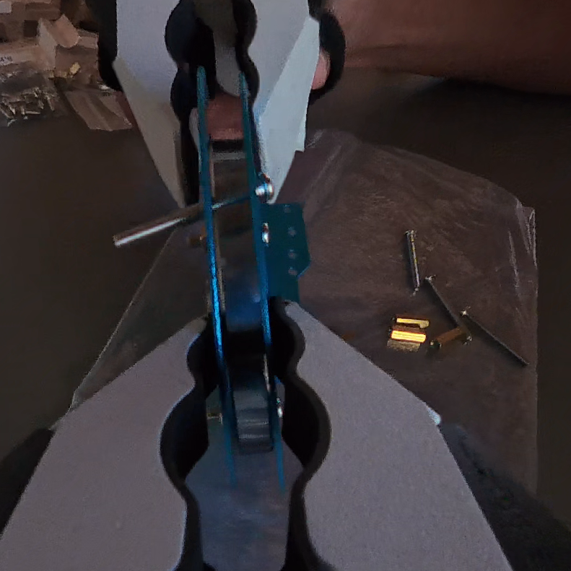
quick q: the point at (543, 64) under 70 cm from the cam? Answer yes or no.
Yes.
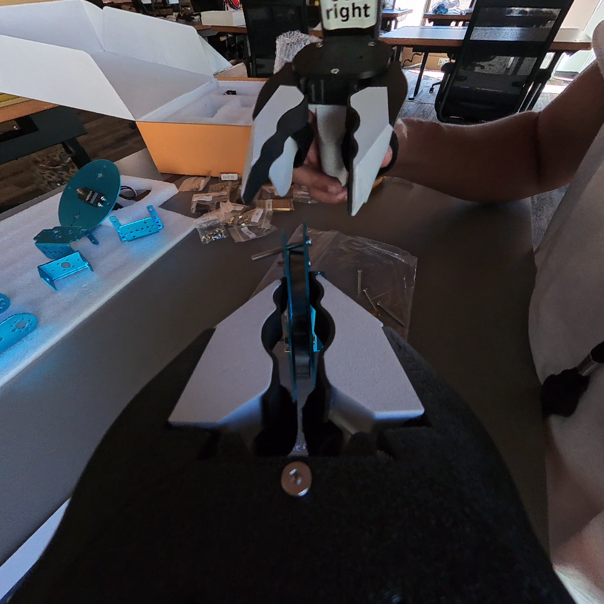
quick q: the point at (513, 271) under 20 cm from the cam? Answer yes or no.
No.
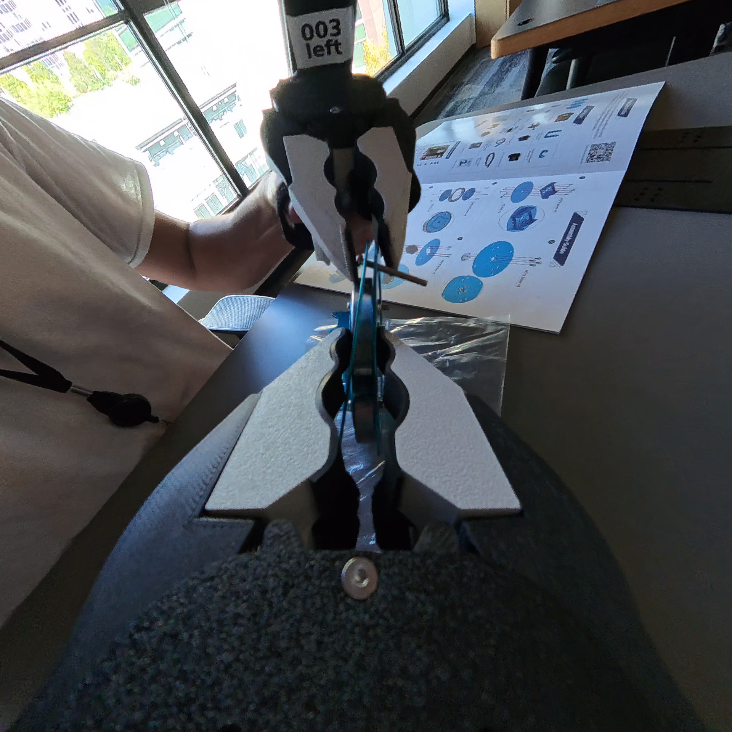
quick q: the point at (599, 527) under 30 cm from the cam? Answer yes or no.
Yes.
